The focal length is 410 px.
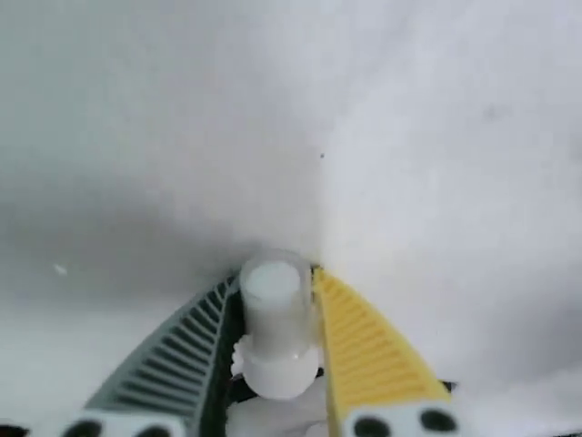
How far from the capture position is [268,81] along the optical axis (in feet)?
0.31

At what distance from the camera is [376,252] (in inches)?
5.19

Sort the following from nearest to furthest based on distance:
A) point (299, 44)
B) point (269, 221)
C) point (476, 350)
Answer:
point (299, 44), point (269, 221), point (476, 350)

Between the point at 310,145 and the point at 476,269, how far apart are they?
7.8cm

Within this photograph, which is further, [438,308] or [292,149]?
[438,308]

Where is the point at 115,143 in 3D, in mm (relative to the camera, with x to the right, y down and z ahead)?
(-43, -18, 99)

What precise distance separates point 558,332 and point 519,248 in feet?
0.21

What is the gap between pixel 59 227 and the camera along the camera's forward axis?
113 mm

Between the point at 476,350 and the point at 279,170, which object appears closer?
the point at 279,170

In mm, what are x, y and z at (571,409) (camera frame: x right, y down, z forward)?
(155, 105, 227)

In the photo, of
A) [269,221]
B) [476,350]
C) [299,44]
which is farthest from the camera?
[476,350]

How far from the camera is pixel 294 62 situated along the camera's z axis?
0.09 meters

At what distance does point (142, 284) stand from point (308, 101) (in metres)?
0.08

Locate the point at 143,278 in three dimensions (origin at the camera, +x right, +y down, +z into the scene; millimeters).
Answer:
(-47, 18, 129)

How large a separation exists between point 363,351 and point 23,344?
122 millimetres

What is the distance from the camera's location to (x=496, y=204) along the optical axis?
12.3 cm

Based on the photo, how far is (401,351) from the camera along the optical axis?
92mm

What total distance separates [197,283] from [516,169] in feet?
0.33

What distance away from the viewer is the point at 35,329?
0.458ft

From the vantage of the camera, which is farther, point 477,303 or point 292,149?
point 477,303

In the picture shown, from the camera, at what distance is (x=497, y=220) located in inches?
5.02

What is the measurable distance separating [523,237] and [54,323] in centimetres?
15.8

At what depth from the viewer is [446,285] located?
0.476 ft
